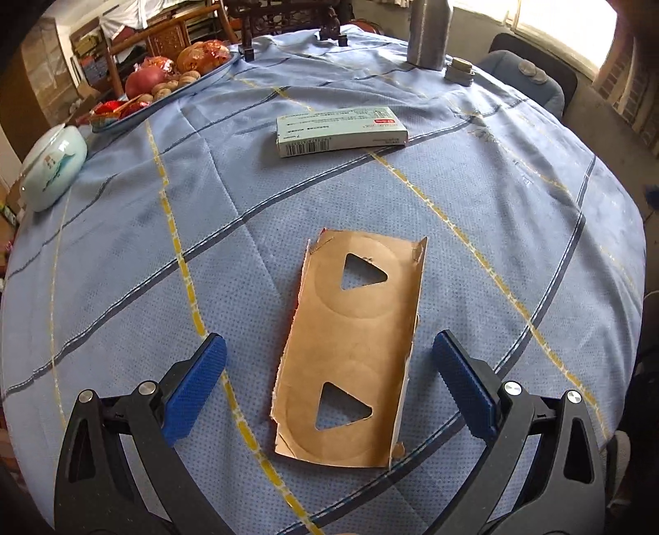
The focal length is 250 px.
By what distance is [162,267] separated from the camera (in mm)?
135

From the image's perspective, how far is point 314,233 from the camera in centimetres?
14.5

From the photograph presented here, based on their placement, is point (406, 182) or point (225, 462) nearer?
point (225, 462)

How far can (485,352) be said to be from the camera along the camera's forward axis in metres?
0.11

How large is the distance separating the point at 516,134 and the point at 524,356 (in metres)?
0.26

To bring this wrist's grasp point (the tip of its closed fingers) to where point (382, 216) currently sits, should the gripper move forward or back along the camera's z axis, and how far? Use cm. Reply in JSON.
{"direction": "forward", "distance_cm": 2.0}

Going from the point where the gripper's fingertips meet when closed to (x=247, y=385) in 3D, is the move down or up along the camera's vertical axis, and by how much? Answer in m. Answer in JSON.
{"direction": "down", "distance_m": 0.021}

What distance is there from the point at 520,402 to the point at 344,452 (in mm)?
70

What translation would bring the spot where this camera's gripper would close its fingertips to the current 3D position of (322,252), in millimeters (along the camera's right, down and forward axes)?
(-4, -40, 3)

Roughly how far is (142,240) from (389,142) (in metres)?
0.20

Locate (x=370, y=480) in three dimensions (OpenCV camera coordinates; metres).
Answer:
(0.017, 0.093, 0.079)

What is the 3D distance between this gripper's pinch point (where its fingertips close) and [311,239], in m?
0.05

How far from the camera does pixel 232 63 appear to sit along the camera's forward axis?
0.31m

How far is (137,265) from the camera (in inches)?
5.34

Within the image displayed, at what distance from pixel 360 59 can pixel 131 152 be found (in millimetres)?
386

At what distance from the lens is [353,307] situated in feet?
0.38

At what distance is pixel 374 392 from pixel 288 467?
0.05m

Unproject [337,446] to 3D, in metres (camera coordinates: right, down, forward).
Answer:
(0.003, 0.075, 0.085)

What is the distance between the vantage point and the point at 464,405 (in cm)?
7.2

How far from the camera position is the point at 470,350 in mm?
107

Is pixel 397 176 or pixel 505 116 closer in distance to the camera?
pixel 397 176

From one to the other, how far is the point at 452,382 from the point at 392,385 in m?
0.03

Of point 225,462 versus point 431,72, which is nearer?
point 225,462

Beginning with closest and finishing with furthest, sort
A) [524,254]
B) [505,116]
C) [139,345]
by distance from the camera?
[139,345]
[524,254]
[505,116]

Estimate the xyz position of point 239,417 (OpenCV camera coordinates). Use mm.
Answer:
(-41, 70, 94)

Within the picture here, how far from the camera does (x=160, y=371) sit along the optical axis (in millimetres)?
103

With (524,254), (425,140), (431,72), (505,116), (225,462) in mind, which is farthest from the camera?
(431,72)
